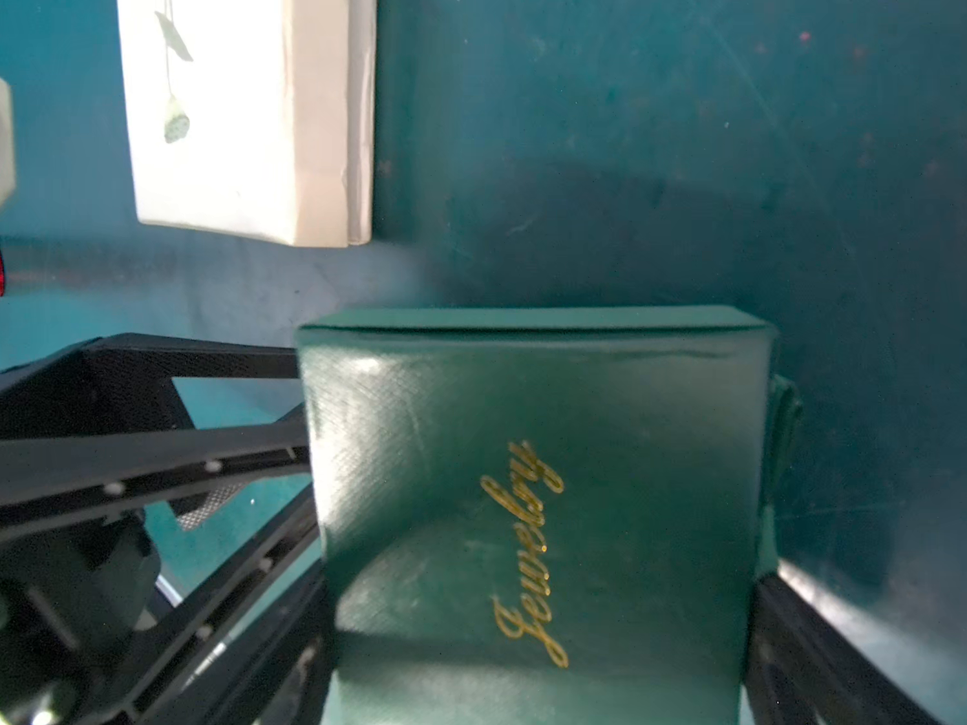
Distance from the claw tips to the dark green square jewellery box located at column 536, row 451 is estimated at 39 mm.
